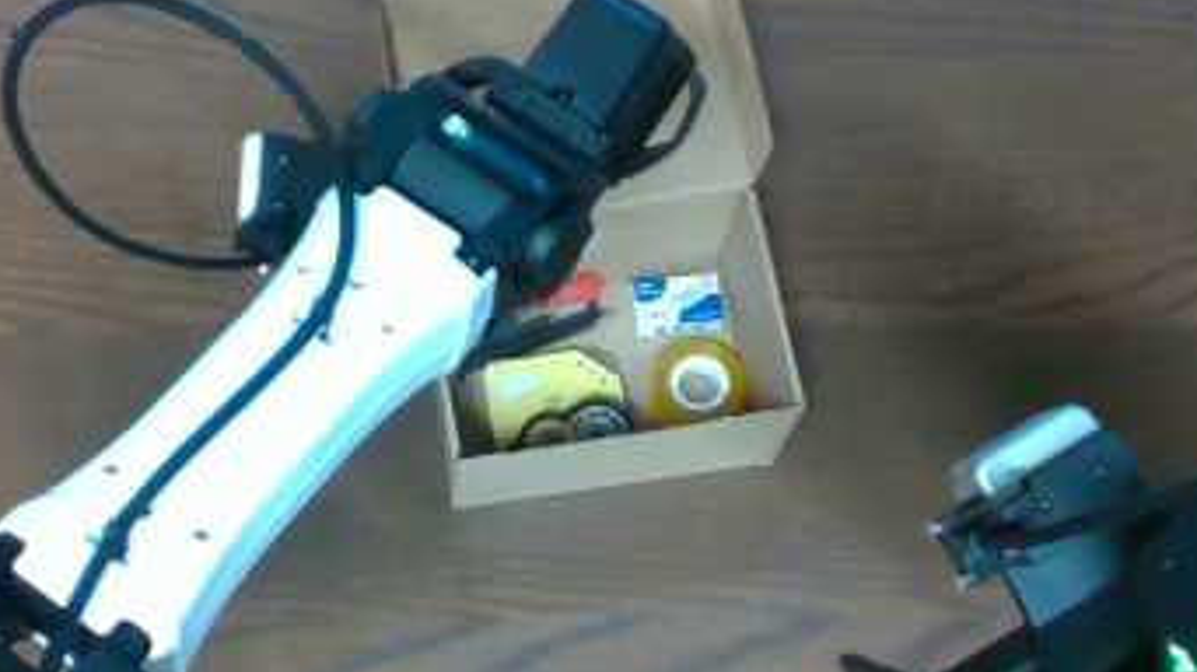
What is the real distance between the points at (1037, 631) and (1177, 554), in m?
0.11
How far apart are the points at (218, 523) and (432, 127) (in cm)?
16.3
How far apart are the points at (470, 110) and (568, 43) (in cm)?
6.7
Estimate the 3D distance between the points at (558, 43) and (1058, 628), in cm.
27.4
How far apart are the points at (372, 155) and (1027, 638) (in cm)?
26.3
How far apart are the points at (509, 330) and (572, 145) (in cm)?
15.2
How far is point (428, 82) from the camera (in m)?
0.56
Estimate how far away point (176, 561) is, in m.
0.46
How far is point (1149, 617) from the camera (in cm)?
39.2
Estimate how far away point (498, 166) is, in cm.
53.9
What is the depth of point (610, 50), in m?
0.59
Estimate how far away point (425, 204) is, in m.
0.53
